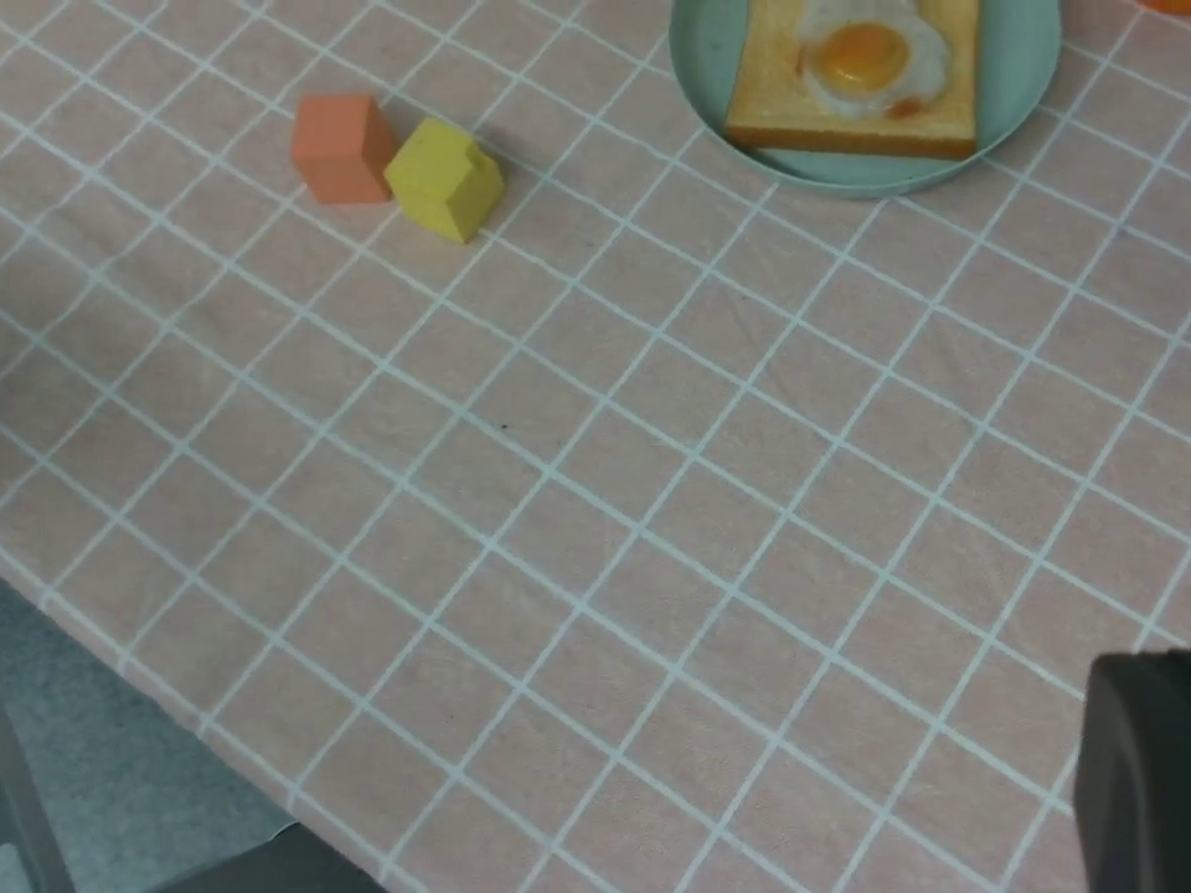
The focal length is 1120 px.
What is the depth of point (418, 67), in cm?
57.5
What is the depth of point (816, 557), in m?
0.465
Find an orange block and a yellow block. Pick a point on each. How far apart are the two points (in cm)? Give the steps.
Orange block: at (346, 144), depth ≈ 51.5 cm
Yellow block: at (446, 177), depth ≈ 50.6 cm
Offset in the image plane ≈ 5.0 cm
Depth offset = 51.5 − 50.6 = 0.9 cm
Distance = √(offset in the image plane² + depth offset²) = √(5.0² + 0.9²) = 5.1 cm
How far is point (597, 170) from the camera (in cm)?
54.4
